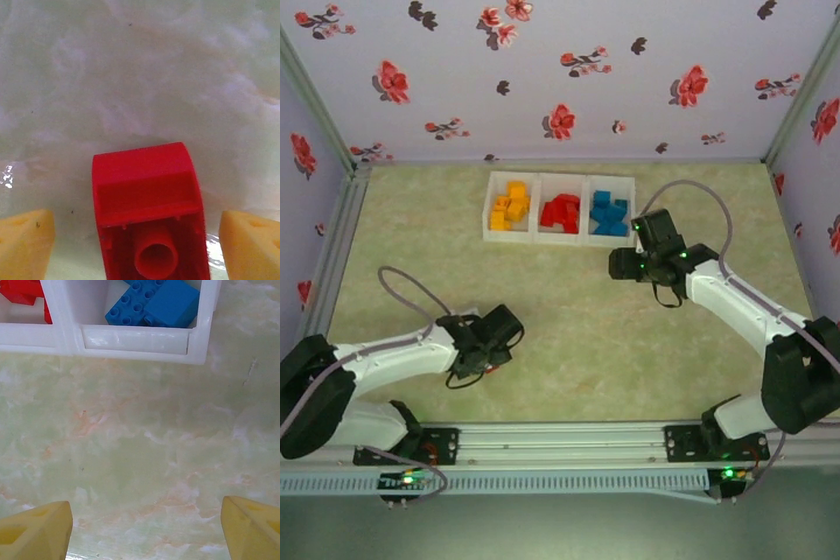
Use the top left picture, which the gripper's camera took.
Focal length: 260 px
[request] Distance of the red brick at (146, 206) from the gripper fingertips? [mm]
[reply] Approx. 19 millimeters.
